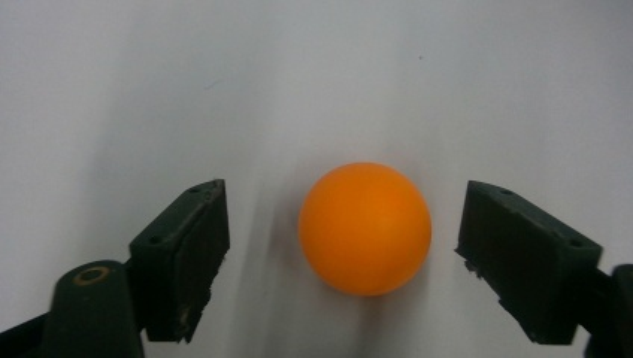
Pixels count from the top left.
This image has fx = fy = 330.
I need to know which is nearer the camera, the surface at (312, 293) or the ball at pixel (366, 227).
=> the ball at pixel (366, 227)
I need to know which is nearer the camera, the surface at (164, 324) or the surface at (262, 288).
=> the surface at (164, 324)
distance from the ball at pixel (366, 227) to the surface at (227, 52)? [cm] No need to be exact.
=> 10 cm
Say how far the surface at (100, 231) is from the surface at (257, 208). [cm] No need to be exact.
=> 6 cm
Measure the straight-line distance from the surface at (262, 288) to the surface at (272, 260). [cm] No need to be exact.
=> 1 cm
What distance separates the surface at (312, 293) from the surface at (164, 324)? [cm] No need to be exact.
=> 6 cm
Find the distance between the surface at (227, 52) and the camera. [cm] No need to be exact.
=> 14 cm
